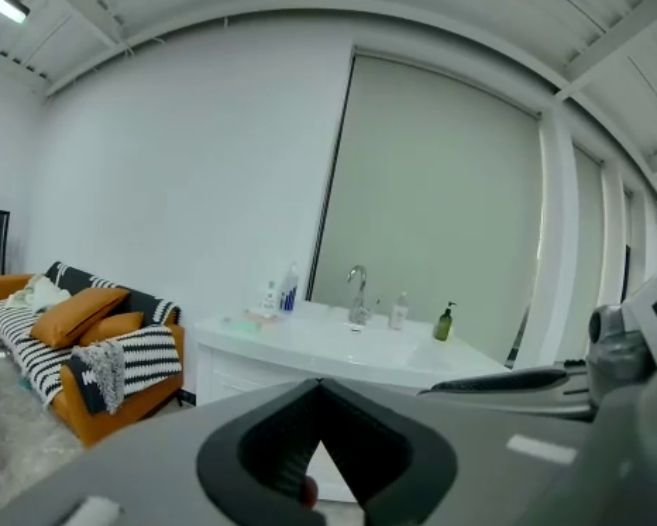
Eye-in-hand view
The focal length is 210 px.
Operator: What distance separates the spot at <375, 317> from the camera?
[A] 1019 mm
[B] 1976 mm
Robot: [A]
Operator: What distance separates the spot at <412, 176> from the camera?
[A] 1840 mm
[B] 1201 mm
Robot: [B]
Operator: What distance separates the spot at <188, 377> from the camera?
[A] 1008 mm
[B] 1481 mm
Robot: [A]
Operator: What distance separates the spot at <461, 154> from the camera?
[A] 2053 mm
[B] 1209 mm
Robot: [B]
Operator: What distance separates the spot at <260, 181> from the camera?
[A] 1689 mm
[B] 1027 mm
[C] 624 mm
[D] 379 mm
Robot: [B]
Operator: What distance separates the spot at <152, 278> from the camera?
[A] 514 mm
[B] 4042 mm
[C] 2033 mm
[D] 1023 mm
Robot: [D]
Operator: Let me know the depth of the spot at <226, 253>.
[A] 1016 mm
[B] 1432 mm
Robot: [A]
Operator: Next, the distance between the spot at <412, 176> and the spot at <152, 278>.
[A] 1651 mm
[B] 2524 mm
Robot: [A]
